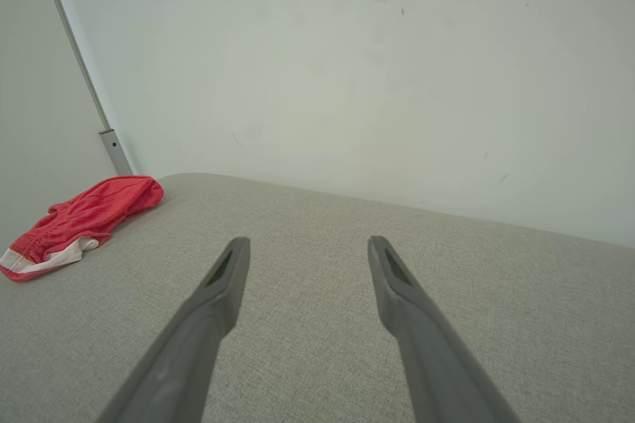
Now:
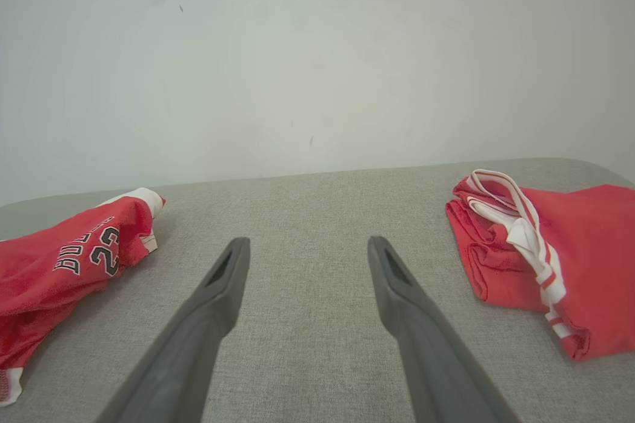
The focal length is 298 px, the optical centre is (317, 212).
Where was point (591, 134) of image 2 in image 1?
out of view
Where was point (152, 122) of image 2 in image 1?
[328, 123]
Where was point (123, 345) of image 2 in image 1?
[326, 417]
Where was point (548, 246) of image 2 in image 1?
out of view
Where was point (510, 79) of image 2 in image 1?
out of view
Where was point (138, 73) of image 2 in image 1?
[331, 72]
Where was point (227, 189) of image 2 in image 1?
[412, 222]
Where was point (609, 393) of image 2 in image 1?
out of view
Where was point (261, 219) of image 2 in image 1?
[475, 285]
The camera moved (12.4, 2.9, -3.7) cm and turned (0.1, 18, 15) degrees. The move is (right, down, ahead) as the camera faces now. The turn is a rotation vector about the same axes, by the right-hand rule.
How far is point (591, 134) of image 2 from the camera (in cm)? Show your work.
Match in image 1: out of view, so can't triangulate
Depth ≈ 49.2 cm
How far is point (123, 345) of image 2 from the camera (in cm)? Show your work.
Match in image 1: (326, 417)
Lens distortion: small
Without the rotation = (326, 417) rotated by (-0.1, -18, -15) degrees = (286, 423)
Shift in x = 286 - 123 = 163 px
Pixels from centre = 286 - 317 = -31 px
Depth = (focal length × move right - pixels from centre × move ahead) / shift = (298 × 12.4 - (-31) × (-3.7)) / 163 = (3695.2 - 114.7) / 163 = 3580.5 / 163 = 22.0 cm
